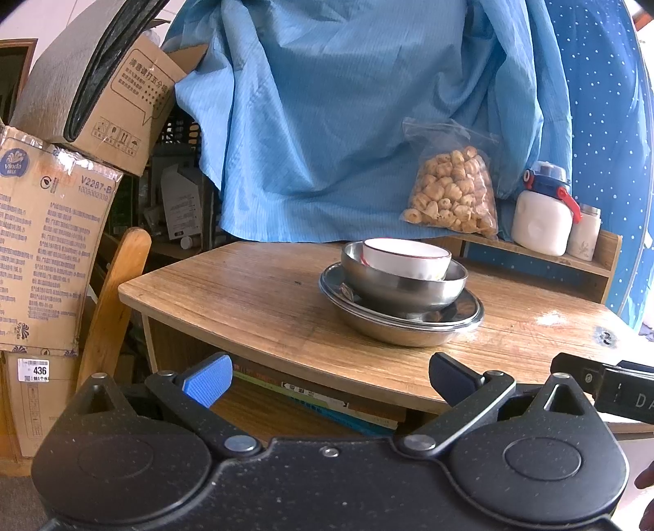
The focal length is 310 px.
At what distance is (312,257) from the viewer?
0.473 metres

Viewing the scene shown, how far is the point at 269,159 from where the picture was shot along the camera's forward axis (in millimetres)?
512

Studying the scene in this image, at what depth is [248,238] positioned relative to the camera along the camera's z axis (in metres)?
0.514

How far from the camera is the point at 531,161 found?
445mm

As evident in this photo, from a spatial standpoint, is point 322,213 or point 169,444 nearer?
point 169,444

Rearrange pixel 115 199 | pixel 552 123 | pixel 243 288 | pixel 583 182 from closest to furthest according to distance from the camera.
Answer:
pixel 243 288 < pixel 552 123 < pixel 583 182 < pixel 115 199

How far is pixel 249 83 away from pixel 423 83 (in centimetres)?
31.3

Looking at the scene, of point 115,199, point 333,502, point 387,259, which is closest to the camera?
point 333,502

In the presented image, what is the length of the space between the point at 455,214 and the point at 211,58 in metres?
0.496

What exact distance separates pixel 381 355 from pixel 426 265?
0.295 feet

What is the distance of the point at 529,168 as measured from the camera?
43.9 cm

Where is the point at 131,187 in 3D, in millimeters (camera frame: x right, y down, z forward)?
(-474, -222, 591)

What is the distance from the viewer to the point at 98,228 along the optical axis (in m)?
0.337

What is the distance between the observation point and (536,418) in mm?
60

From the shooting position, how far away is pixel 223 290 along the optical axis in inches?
12.57

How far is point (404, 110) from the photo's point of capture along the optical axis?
501 mm

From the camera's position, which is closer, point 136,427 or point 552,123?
point 136,427

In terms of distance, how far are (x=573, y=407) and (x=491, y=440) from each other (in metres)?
0.042

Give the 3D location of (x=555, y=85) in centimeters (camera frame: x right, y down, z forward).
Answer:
(44.5, -38.5, 38.3)

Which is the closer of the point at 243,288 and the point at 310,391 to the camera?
the point at 310,391

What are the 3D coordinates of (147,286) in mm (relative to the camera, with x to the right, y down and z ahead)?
(-203, 6, 297)

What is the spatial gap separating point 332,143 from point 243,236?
0.779 feet

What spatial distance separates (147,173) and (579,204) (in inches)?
39.12
